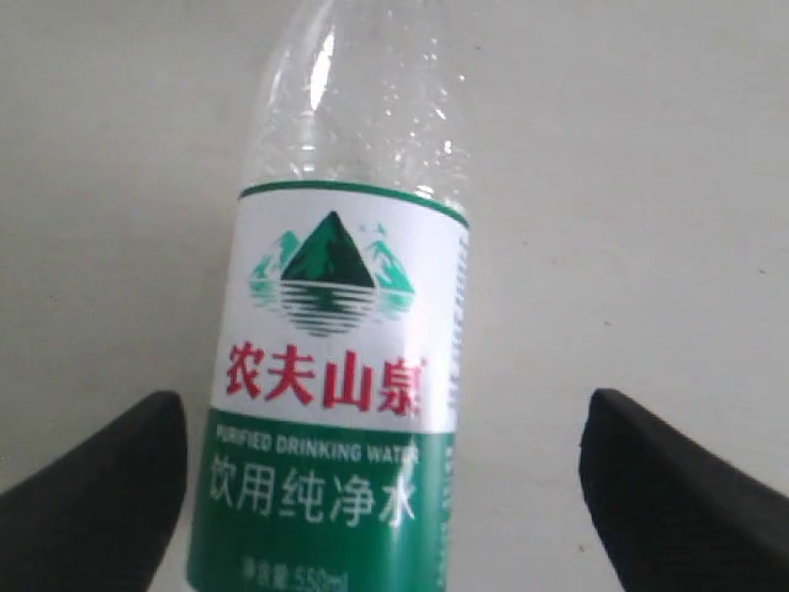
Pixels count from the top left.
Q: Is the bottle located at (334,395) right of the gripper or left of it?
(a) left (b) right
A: (a)
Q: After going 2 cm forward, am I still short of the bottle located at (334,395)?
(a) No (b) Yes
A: (a)
